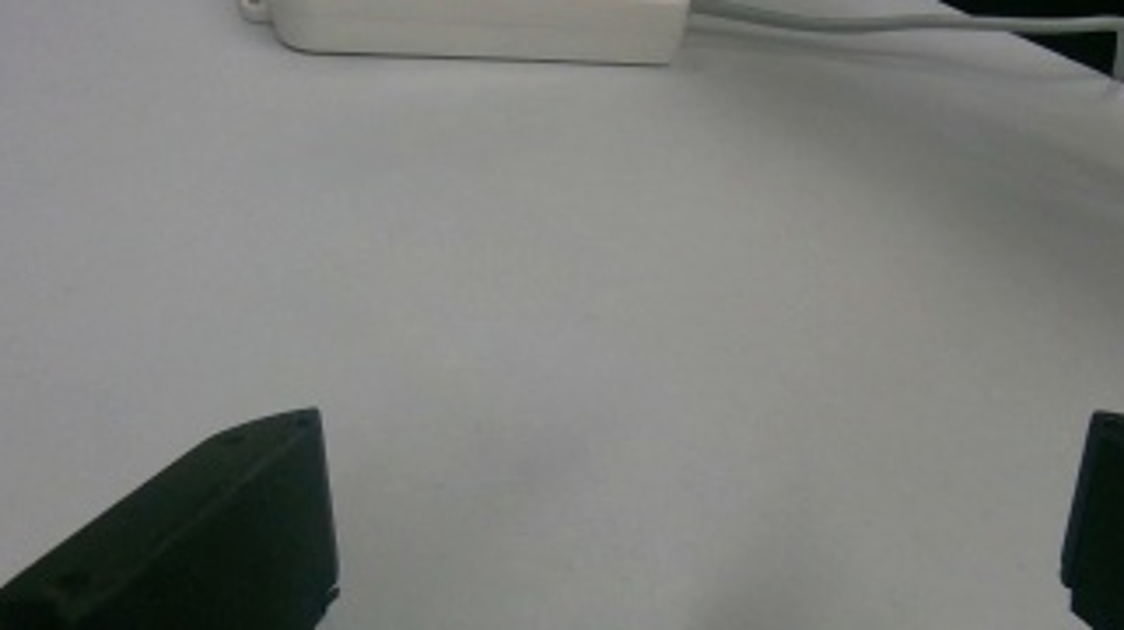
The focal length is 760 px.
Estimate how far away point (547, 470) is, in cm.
17.5
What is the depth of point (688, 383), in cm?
20.5
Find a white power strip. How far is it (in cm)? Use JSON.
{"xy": [537, 12], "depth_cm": 29.4}
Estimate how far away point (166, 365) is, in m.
0.169
